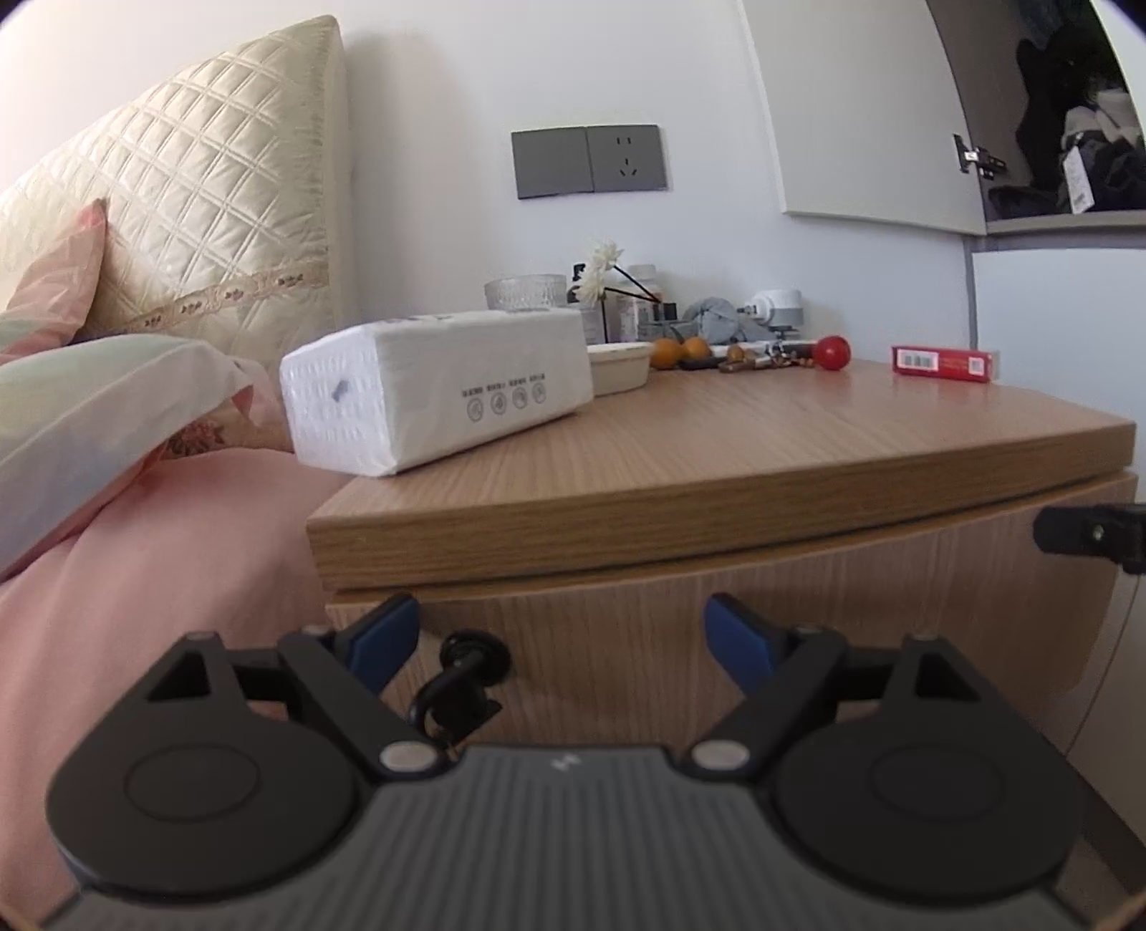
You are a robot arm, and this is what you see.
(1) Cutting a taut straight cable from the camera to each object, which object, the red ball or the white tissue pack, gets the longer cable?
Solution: The red ball.
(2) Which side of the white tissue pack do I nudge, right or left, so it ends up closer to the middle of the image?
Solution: Left.
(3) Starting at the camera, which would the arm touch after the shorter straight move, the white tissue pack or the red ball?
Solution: The white tissue pack.
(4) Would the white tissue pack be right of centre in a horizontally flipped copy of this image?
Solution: Yes.
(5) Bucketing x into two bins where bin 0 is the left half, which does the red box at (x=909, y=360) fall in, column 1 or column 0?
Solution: Column 1.
